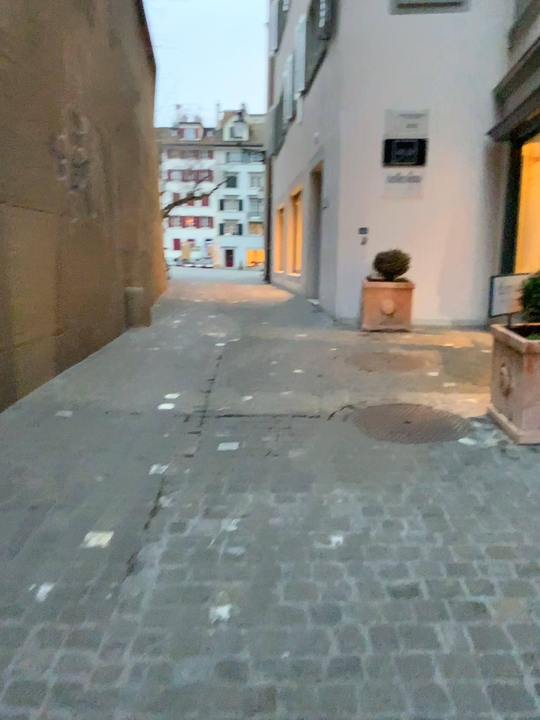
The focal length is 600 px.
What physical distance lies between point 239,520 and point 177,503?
31cm

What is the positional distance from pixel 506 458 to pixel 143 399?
2189mm

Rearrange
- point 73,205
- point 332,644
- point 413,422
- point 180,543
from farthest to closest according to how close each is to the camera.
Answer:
point 73,205
point 413,422
point 180,543
point 332,644

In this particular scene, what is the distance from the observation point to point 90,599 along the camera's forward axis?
6.21ft

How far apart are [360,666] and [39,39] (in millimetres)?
4286

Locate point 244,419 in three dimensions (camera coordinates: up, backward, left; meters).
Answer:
(-0.40, -3.52, 0.14)

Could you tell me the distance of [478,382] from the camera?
169 inches

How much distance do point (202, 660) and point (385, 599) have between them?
603 millimetres

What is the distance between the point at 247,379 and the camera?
14.2ft

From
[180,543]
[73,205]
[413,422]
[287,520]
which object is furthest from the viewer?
[73,205]

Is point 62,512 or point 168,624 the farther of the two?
point 62,512

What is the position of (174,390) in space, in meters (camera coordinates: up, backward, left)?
(-0.27, -4.07, 0.65)

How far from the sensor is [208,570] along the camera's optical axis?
2039 mm

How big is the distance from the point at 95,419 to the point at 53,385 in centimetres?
80

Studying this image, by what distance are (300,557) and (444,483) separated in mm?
881

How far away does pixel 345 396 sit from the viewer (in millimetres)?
3928

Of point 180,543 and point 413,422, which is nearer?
point 180,543

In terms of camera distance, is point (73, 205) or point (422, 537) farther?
point (73, 205)

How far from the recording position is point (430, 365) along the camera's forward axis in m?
4.77

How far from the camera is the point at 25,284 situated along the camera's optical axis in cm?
380

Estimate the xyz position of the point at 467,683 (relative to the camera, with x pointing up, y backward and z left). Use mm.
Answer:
(-851, -1530, -509)

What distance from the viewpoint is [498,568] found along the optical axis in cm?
202

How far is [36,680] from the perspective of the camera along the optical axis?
61.5 inches
